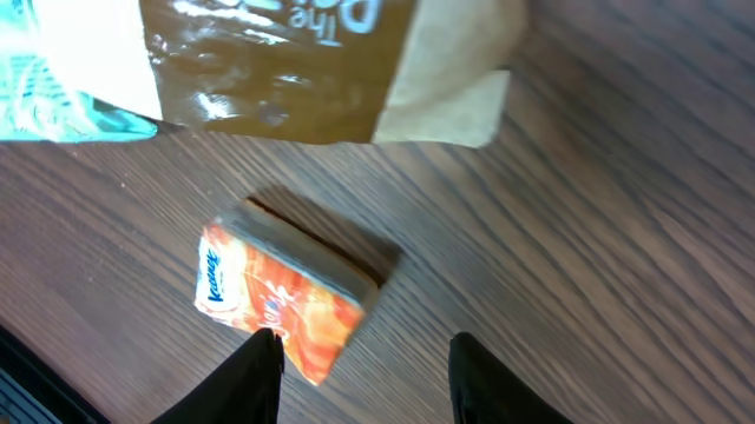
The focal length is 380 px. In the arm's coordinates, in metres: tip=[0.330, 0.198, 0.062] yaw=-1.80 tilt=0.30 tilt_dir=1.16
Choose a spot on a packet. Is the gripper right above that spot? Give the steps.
Packet: at (278, 284)
Going straight down, the gripper lands at: (422, 238)
Offset right in the picture ≈ -0.050 m
Offset up in the picture ≈ -0.013 m
Picture right, in the arm's axes = (cos(yaw), sin(yaw)) = (cos(-1.80), sin(-1.80)) = (-0.227, -0.974)
Picture up, in the arm's axes = (-sin(yaw), cos(yaw)) = (0.974, -0.227)
Move = offset right × picture right + offset up × picture up = -0.050 × (-0.227, -0.974) + (-0.013) × (0.974, -0.227) = (-0.001, 0.052) m
Target = tip + move = (0.330, 0.198) + (-0.001, 0.052) = (0.329, 0.250) m
Distance to move = √((-0.001)² + 0.052²) = 0.052 m
Lined up (within 0.02 m)? 0.052 ≥ 0.02, so no
